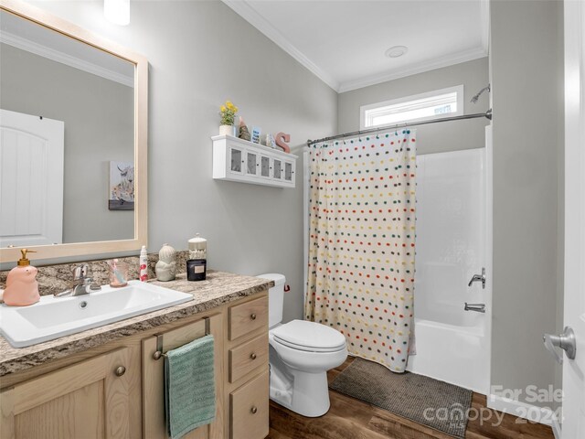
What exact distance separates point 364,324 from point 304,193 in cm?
125

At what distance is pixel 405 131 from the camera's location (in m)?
2.22

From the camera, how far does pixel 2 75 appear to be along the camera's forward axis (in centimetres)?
109

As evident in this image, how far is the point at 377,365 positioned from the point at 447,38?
277 cm

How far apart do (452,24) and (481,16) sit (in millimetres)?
195

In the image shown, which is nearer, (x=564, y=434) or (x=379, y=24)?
(x=564, y=434)

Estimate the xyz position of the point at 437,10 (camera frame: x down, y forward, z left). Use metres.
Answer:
(-1.52, 2.18, -1.06)

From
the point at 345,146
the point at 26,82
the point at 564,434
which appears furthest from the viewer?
the point at 345,146

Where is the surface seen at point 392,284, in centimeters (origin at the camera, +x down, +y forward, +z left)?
(50, 229, -77)

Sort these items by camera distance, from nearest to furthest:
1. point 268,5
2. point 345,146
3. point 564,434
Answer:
point 564,434 → point 268,5 → point 345,146

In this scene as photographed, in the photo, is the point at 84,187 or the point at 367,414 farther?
the point at 367,414

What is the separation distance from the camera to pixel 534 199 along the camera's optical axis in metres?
1.72

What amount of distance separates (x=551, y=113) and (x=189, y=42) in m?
2.10

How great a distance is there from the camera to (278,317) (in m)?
2.11

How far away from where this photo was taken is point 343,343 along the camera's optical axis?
177 cm

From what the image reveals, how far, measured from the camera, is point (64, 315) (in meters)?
1.11

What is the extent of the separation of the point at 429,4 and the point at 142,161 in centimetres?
221

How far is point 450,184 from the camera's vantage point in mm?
2732

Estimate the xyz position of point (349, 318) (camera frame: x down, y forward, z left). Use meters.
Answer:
(0.84, 2.52, -0.48)

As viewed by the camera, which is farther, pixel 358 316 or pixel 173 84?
pixel 358 316

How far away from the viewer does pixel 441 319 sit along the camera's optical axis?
2.78m

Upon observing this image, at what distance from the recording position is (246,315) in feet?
4.44

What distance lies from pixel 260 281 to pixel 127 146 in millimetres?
925
